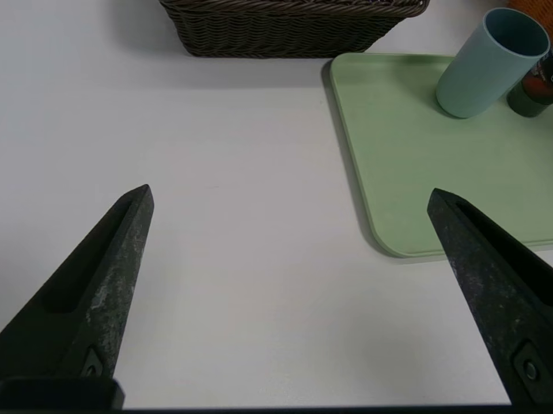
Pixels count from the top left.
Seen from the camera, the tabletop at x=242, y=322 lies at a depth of 0.31 meters.
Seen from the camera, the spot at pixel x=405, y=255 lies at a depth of 0.36 meters.
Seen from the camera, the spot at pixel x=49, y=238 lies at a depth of 0.32 meters.
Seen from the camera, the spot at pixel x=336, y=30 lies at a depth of 0.42 meters.
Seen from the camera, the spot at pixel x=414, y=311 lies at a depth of 0.34 meters.
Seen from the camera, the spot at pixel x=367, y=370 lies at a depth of 0.31 meters.
